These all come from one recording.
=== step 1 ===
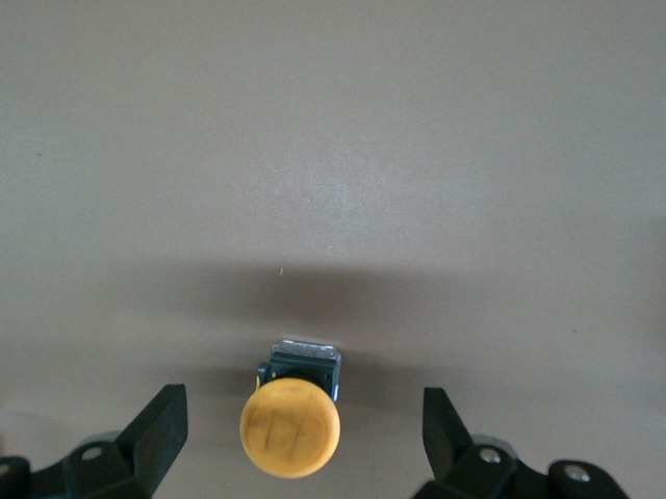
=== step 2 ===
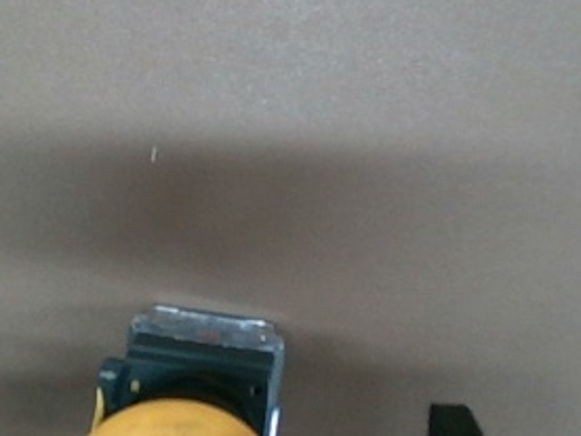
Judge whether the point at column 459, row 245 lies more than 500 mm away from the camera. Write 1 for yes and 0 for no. 0
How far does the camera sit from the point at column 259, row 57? Approximately 204 mm.
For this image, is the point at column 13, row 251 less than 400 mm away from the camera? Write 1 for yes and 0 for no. 1
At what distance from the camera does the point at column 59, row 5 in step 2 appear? Approximately 200 mm.
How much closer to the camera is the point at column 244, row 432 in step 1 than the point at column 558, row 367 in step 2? 68 mm.
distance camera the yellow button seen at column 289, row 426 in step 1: Approximately 149 mm.
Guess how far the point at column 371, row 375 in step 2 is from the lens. Approximately 218 mm.
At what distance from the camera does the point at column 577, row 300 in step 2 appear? Approximately 217 mm.
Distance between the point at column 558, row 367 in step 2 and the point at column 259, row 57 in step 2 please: Approximately 112 mm.
